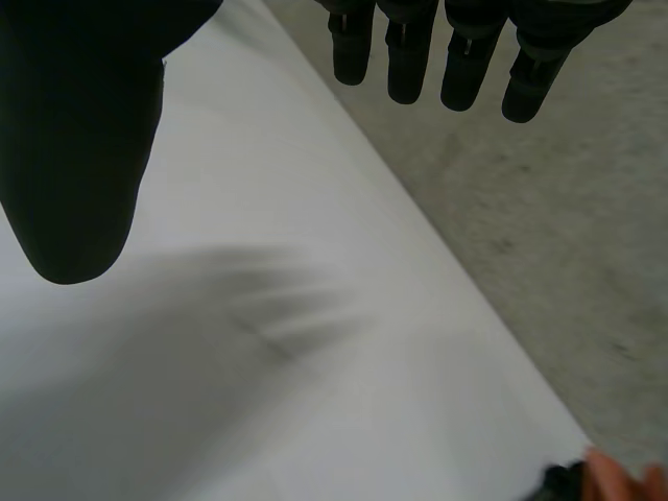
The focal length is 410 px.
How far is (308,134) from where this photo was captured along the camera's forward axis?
51.0cm

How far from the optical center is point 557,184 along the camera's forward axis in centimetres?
59.8

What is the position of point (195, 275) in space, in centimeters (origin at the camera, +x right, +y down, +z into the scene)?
(-7.2, 1.5, 22.1)

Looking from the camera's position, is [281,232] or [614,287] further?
[614,287]

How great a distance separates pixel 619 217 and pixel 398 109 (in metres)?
0.385

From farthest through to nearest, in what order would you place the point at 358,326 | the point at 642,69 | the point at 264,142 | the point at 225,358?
1. the point at 642,69
2. the point at 264,142
3. the point at 358,326
4. the point at 225,358

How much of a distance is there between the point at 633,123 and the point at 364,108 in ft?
1.373

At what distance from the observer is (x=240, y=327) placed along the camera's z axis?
22.0 centimetres

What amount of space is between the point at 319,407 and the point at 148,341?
98 millimetres

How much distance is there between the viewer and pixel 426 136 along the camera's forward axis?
70.6cm

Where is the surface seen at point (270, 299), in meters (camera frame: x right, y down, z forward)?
(-0.036, 0.032, 0.253)

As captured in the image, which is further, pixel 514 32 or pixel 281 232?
pixel 514 32

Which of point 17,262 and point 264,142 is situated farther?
point 264,142

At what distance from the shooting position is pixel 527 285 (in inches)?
24.39

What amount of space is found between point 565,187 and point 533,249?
10.0 centimetres

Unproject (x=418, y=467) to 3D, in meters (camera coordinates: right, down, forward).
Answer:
(0.054, 0.135, 0.250)

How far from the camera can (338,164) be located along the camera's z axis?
521 millimetres

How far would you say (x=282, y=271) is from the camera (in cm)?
27.9

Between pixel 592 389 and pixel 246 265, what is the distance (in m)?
0.560

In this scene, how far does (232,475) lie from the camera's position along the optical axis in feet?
0.537

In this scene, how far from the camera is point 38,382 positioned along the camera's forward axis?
13.6 cm

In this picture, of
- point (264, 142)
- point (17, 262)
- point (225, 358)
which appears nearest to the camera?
point (17, 262)

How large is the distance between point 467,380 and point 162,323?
298 mm
